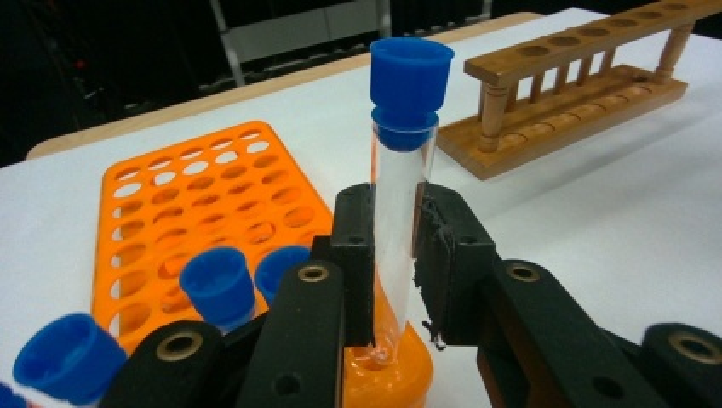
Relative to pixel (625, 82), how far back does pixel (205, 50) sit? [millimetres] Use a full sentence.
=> Measured from the camera, pixel (205, 50) sits behind pixel (625, 82) by 1632 millimetres.
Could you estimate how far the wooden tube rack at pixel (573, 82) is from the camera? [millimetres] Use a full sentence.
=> The camera is separated from the wooden tube rack at pixel (573, 82) by 368 millimetres.
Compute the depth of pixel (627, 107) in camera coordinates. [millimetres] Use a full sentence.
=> Pixel (627, 107) has a depth from the camera of 325 millimetres.
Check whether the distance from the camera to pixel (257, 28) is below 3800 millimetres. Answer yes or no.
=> Yes
